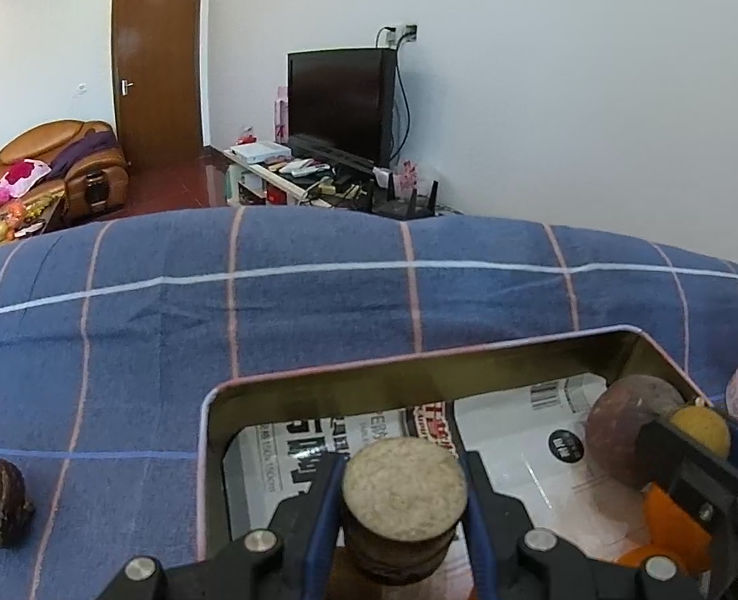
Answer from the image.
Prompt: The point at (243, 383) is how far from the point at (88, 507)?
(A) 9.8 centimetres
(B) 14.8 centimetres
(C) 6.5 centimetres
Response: A

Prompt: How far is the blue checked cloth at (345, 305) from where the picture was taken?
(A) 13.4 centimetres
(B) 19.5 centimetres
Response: B

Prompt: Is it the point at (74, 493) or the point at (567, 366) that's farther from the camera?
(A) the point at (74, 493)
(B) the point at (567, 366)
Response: B

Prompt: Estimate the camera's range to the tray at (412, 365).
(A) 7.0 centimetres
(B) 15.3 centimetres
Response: B

